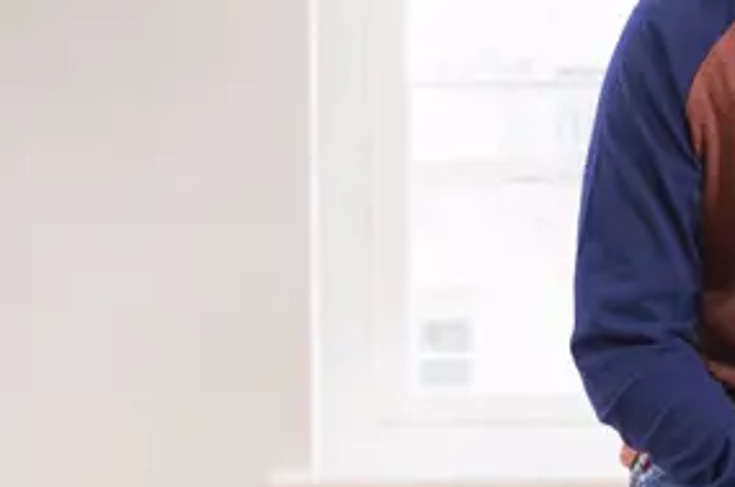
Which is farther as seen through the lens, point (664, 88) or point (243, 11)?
point (243, 11)

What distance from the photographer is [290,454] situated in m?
2.61

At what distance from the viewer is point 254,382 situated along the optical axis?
2597 mm

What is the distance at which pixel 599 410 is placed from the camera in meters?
1.26

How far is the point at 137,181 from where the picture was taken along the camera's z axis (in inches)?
101

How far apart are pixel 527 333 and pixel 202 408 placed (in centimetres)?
53

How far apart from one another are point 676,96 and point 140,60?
1398 mm

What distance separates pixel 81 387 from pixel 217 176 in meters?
0.37

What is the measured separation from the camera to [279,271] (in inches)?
102

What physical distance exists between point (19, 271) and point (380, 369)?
564 mm

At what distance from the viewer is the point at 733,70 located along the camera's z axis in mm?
1281

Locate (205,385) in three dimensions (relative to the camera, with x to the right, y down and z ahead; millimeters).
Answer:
(-235, 205, 2599)

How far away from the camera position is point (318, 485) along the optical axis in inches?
102

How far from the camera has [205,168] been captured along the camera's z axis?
2567 mm

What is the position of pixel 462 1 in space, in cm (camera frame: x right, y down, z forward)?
(15, -38, 275)

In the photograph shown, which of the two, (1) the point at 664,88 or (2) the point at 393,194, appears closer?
(1) the point at 664,88

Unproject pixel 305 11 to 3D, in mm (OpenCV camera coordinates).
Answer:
(-89, -334, 2549)

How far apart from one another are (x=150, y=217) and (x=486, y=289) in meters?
0.55

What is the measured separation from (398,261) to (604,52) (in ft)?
1.49

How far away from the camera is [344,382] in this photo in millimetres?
2716
